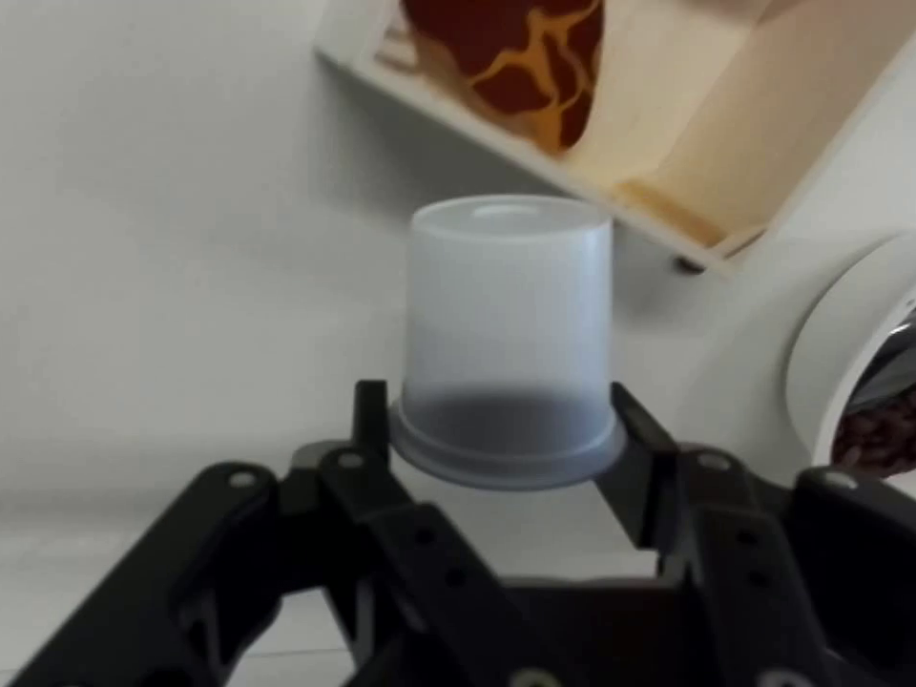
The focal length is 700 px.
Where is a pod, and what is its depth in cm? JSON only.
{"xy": [509, 305], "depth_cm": 13.7}
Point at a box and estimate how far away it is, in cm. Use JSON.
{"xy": [782, 106], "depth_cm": 20.6}
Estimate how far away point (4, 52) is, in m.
0.196
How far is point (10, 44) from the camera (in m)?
0.195
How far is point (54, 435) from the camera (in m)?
0.252
